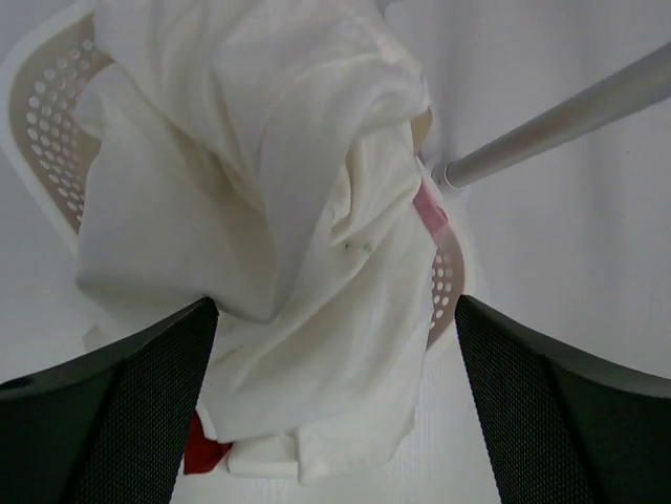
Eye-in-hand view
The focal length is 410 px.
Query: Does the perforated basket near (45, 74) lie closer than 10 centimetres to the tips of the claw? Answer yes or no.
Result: no
